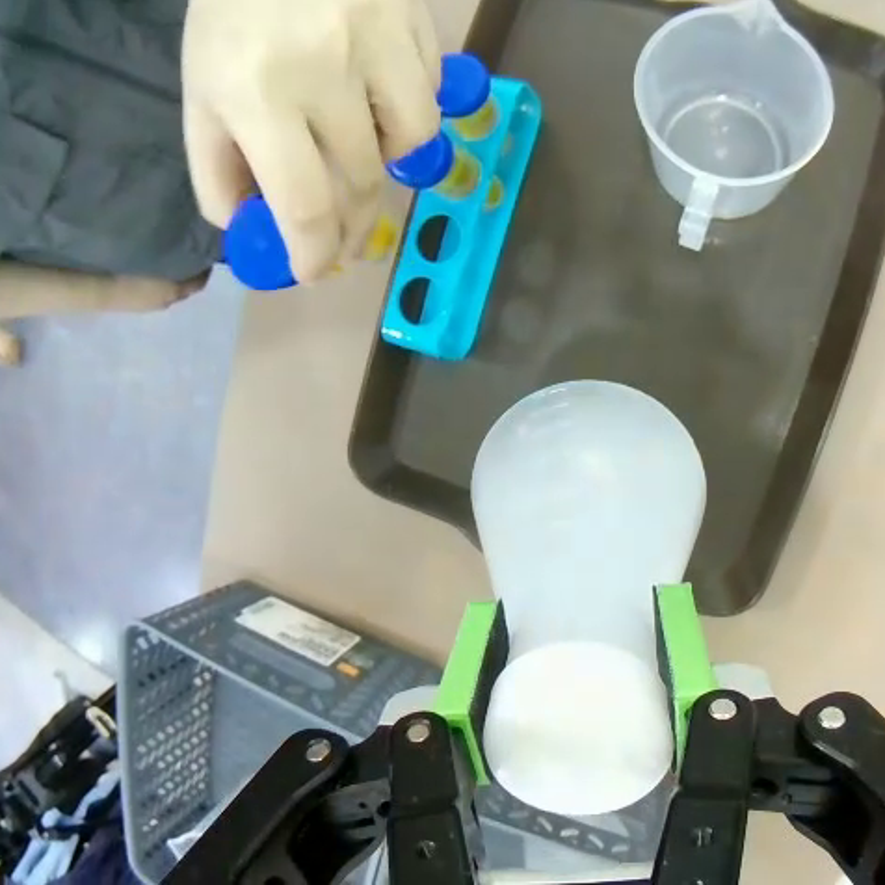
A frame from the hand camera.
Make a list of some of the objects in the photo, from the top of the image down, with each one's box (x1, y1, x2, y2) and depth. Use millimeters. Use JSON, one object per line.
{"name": "blue test tube rack", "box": [381, 76, 543, 361], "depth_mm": 375}
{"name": "gray plastic basket", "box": [119, 582, 441, 885], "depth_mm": 528}

